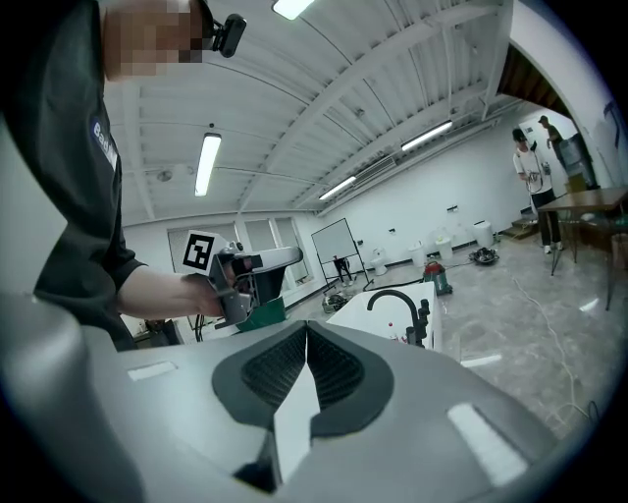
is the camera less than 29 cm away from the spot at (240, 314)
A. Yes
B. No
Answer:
A
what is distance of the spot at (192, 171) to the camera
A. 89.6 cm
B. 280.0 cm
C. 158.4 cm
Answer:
C
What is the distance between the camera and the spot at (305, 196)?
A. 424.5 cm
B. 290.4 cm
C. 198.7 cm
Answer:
A
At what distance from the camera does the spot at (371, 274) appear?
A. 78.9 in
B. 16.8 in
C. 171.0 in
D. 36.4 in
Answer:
C
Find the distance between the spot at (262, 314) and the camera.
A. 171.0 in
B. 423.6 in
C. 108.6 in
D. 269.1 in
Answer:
C
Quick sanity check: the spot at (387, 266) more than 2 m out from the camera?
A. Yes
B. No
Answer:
A
